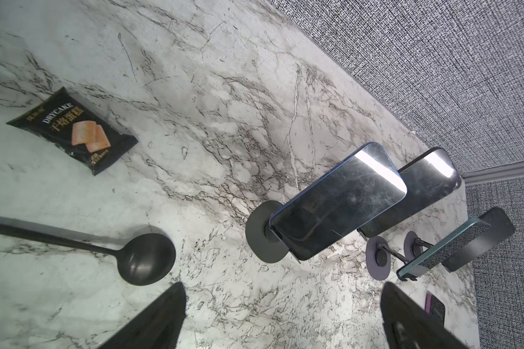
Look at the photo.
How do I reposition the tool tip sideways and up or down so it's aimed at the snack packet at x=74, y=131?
Left 7.6 inches / up 1.7 inches.
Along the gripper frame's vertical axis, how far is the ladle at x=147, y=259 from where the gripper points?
Down 2.7 inches.
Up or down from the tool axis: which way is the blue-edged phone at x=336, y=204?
Down.
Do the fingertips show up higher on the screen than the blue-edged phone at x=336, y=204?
No.
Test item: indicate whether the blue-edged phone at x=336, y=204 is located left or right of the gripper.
Right.
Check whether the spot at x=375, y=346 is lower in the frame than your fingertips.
Yes.
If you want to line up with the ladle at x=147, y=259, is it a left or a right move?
Left.
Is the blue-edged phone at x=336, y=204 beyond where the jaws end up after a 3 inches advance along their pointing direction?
Yes.
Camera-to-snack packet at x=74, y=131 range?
Approx. 7.3 inches.
